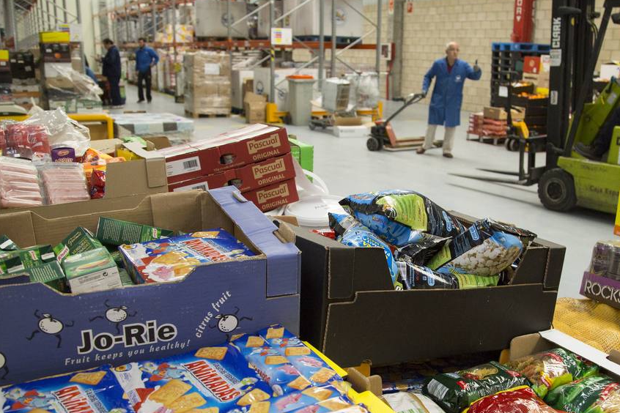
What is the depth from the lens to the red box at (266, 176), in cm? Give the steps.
Opposite edges: (229, 183), (295, 166)
True size across the view ≈ 26.3 cm
Size in the image = √((295 - 229)² + (183 - 166)²) = 68 px
Focal length ≈ 650 px
Distance from the camera = focal length × true size / size in the image = 650 × 26.3 / 68 = 251.4 cm
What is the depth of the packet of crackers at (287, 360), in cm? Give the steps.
Opposite edges: (231, 342), (341, 386)
True size across the view ≈ 24.4 cm
Size in the image = √((341 - 231)² + (386 - 342)²) = 118 px
Distance from the camera = focal length × true size / size in the image = 650 × 24.4 / 118 = 134.4 cm
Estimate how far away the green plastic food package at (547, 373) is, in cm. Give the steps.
Opposite edges: (509, 362), (597, 370)
True size across the view ≈ 25.6 cm
Size in the image = √((597 - 509)² + (370 - 362)²) = 88 px
Distance from the camera = focal length × true size / size in the image = 650 × 25.6 / 88 = 189.1 cm
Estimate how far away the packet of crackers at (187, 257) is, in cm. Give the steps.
Opposite edges: (126, 269), (248, 246)
True size across the view ≈ 29.0 cm
Size in the image = √((248 - 126)² + (269 - 246)²) = 124 px
Distance from the camera = focal length × true size / size in the image = 650 × 29.0 / 124 = 152.0 cm
